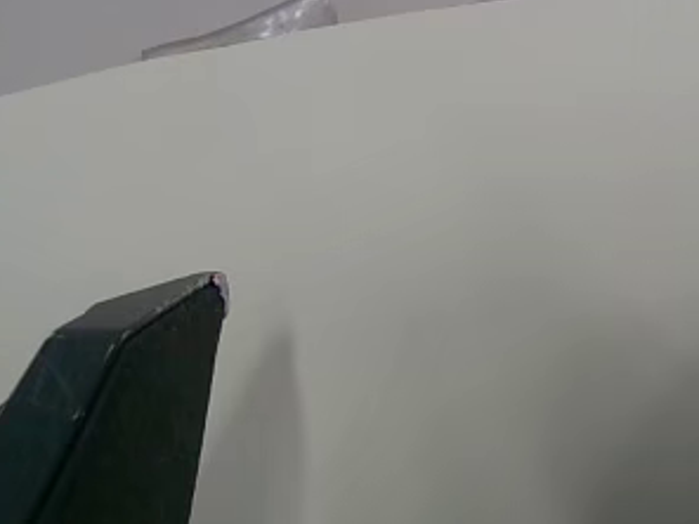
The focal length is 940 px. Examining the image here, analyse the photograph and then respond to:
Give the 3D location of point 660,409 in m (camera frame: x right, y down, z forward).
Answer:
(0.037, 0.018, 0.107)

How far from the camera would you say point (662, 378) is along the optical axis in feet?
0.360

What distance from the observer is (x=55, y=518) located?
0.064 meters

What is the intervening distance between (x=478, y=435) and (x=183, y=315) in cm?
4.0

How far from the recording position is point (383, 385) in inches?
4.65

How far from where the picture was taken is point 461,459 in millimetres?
109

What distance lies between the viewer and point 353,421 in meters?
0.116

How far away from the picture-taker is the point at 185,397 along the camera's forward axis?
0.291 feet

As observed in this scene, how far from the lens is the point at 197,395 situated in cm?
9.2

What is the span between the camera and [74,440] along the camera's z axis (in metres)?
0.068

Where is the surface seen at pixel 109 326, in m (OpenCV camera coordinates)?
(-0.019, 0.005, 0.080)

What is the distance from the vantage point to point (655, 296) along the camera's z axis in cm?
11.8

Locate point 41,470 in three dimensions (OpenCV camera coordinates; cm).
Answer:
(-2.1, 1.4, 6.6)
